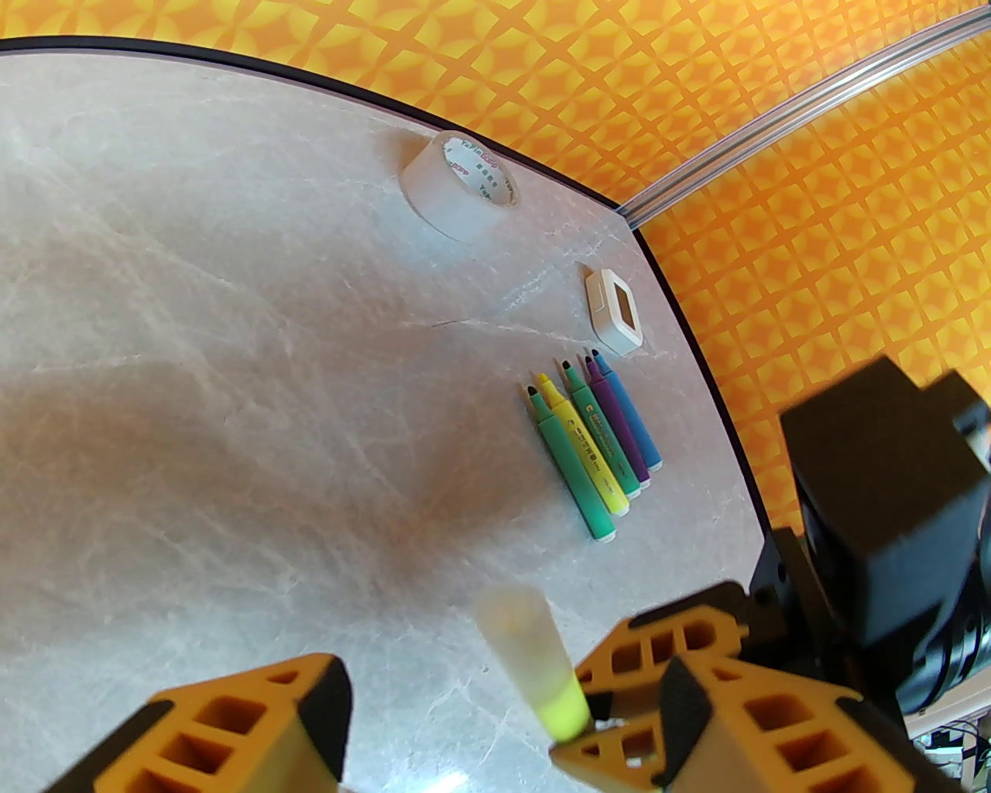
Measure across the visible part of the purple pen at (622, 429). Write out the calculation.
Physical span: about 12.0 cm
Edge pixels: (585, 358), (650, 483)
Apparent span = sqrt((650 - 585)^2 + (483 - 358)^2) = 141 px
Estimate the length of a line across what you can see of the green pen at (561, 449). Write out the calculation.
Physical span: about 12.3 cm
Edge pixels: (530, 386), (608, 541)
Apparent span = sqrt((608 - 530)^2 + (541 - 386)^2) = 174 px
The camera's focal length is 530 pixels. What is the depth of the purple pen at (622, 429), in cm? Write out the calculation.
Depth = focal length * physical span / apparent span = 530 * 12.0 / 141 = 45.1 cm
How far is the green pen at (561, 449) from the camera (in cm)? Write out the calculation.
Depth = focal length * physical span / apparent span = 530 * 12.3 / 174 = 37.5 cm
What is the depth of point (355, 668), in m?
0.205
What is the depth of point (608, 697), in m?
0.140
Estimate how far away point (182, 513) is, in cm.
17.9
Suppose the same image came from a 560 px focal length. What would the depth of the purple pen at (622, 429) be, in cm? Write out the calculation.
Depth = focal length * physical span / apparent span = 560 * 12.0 / 141 = 47.7 cm
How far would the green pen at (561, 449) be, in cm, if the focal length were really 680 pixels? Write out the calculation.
Depth = focal length * physical span / apparent span = 680 * 12.3 / 174 = 48.1 cm
